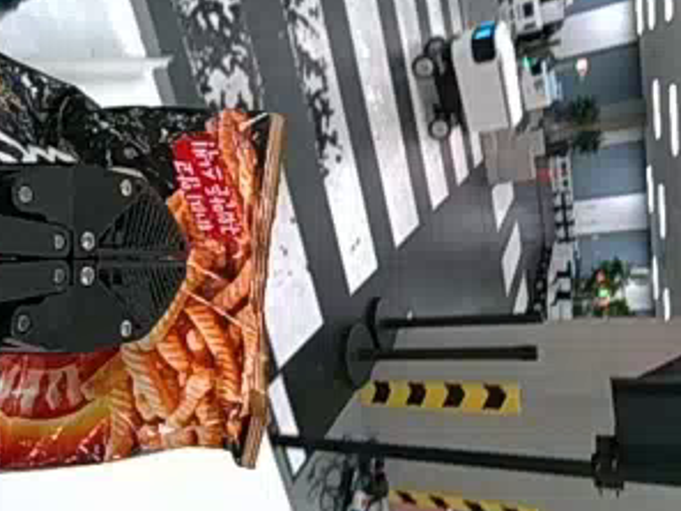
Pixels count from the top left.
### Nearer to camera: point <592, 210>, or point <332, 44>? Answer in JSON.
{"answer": "point <332, 44>"}

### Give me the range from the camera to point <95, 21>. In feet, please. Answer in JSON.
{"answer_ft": 1.6}

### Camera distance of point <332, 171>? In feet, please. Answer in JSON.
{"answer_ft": 8.3}

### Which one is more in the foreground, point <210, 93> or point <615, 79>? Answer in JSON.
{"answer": "point <210, 93>"}

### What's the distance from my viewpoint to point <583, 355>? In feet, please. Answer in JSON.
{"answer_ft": 7.9}

